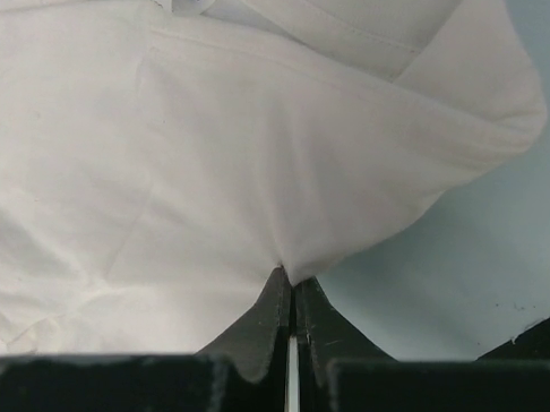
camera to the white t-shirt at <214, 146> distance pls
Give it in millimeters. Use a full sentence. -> The estimated depth of the white t-shirt at <214, 146> from the camera is 152 mm.
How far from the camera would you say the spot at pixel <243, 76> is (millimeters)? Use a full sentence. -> From the lens, the spot at pixel <243, 76> is about 137 mm away.
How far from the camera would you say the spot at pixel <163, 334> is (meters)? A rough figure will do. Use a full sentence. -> The spot at pixel <163, 334> is at a depth of 0.21 m.
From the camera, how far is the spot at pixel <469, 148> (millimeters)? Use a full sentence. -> The z-distance from the camera to the spot at pixel <469, 148> is 115 mm.
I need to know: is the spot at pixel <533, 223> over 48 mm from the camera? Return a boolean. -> True
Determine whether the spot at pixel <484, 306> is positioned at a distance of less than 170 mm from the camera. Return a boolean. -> True
